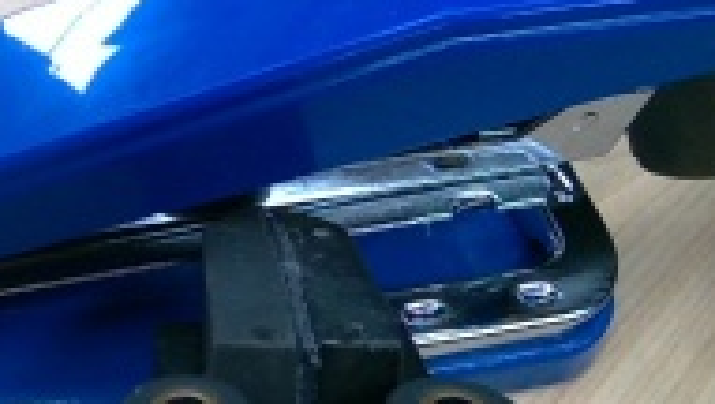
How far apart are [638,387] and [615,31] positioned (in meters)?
0.065

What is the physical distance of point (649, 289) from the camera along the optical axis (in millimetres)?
151

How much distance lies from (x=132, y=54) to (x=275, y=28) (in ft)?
0.051

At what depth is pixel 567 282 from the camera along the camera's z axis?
125 mm

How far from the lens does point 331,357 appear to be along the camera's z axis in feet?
0.203

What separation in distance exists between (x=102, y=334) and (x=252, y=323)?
0.143 feet

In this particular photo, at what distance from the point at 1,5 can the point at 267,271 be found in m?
0.111

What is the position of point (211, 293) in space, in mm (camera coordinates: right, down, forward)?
(-13, 8, 69)

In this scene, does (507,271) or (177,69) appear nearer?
(177,69)

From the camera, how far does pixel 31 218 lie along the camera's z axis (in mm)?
84

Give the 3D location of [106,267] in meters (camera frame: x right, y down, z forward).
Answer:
(-0.031, 0.008, 0.098)

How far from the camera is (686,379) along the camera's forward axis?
14.0 centimetres

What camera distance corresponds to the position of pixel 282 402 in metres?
0.062

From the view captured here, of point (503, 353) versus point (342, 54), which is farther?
point (503, 353)

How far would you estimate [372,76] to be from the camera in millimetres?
87

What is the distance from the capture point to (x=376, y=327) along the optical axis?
2.58 inches

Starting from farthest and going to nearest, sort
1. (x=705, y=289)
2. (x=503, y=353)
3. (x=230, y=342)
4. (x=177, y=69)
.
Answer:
(x=705, y=289)
(x=503, y=353)
(x=177, y=69)
(x=230, y=342)

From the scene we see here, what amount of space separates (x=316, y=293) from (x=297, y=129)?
2.4cm

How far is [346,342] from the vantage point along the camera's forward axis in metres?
0.062

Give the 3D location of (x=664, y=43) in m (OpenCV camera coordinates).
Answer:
(0.032, -0.017, 0.099)

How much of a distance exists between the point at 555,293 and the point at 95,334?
0.215ft

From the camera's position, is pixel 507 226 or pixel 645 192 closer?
pixel 507 226

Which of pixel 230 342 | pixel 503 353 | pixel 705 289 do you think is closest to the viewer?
pixel 230 342
